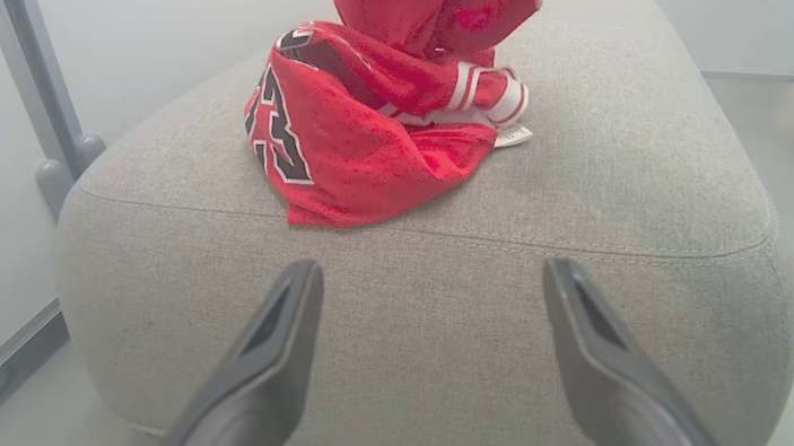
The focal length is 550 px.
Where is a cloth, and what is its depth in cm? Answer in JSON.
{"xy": [375, 122], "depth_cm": 33.0}
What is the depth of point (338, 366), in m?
0.389
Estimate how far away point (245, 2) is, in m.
1.086
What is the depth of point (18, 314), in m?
0.661
